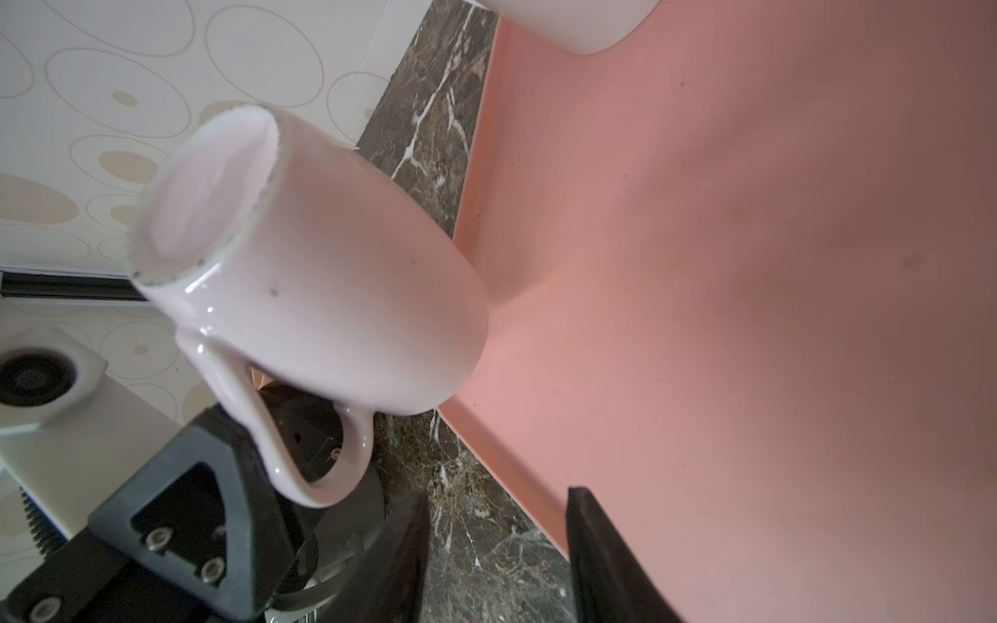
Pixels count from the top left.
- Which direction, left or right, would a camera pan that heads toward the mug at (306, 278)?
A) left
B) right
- A) left
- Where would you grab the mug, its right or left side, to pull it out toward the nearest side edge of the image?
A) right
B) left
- B) left
